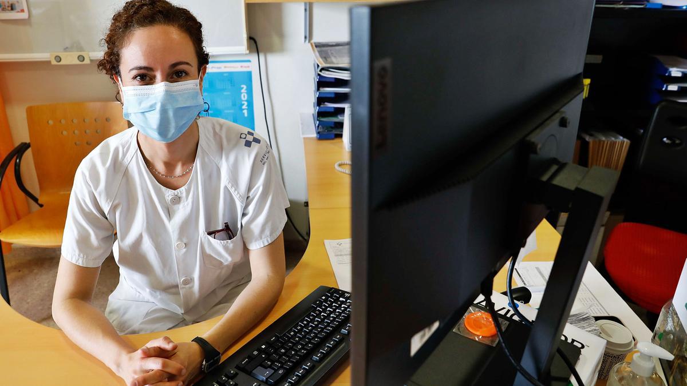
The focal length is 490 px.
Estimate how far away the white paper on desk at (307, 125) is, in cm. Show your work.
Endpoints: (306, 112), (308, 137)
True span ≈ 12.4 cm
Span in pixels = √((308 − 306)² + (137 − 112)²) = 25 px
Depth = focal length × true span ÷ span in pixels = 490 × 12.4 ÷ 25 = 243.0 cm
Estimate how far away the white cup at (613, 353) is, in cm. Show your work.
Endpoints: (604, 319), (606, 379)
True span ≈ 10.0 cm
Span in pixels = √((606 − 604)² + (379 − 319)²) = 60 px
Depth = focal length × true span ÷ span in pixels = 490 × 10.0 ÷ 60 = 81.7 cm
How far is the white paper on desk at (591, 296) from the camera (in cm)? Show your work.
Endpoints: (515, 270), (651, 332)
True span ≈ 32.2 cm
Span in pixels = √((651 − 515)² + (332 − 270)²) = 149 px
Depth = focal length × true span ÷ span in pixels = 490 × 32.2 ÷ 149 = 105.9 cm
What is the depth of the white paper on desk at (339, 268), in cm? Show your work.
Endpoints: (338, 239), (339, 288)
True span ≈ 12.6 cm
Span in pixels = √((339 − 338)² + (288 − 239)²) = 49 px
Depth = focal length × true span ÷ span in pixels = 490 × 12.6 ÷ 49 = 126.0 cm
